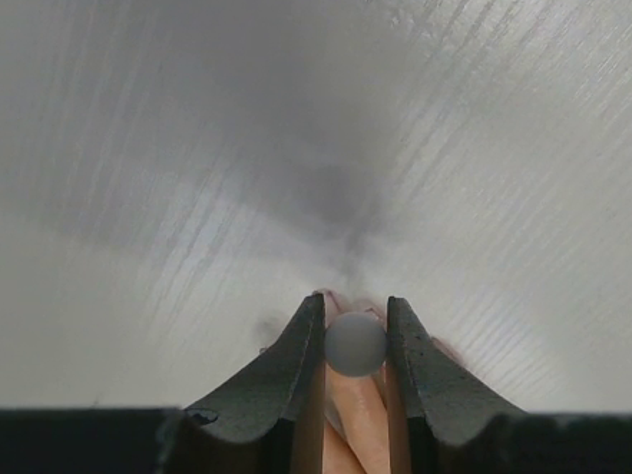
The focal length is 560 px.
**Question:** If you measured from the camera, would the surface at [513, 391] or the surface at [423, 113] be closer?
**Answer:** The surface at [423, 113] is closer to the camera.

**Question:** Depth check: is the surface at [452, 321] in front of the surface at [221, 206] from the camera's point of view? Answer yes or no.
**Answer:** no

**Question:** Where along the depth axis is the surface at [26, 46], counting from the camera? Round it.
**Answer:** About 5 in.

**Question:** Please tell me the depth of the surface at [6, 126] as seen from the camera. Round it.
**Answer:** Roughly 5 in from the viewpoint.

